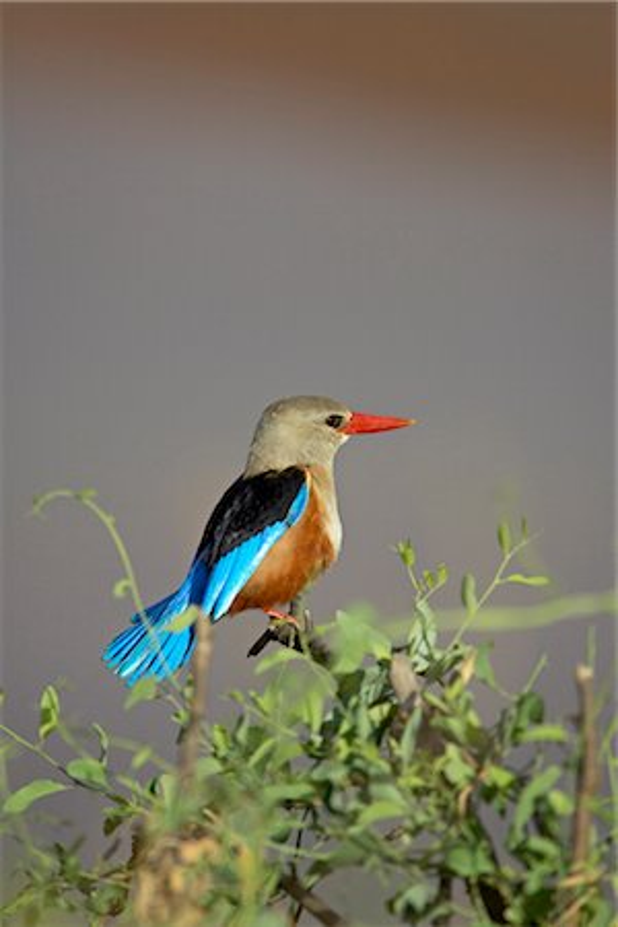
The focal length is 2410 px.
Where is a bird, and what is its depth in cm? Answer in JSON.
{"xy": [256, 536], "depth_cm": 119.3}
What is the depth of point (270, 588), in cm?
121.1
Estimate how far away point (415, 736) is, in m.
0.686
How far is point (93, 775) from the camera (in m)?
0.716
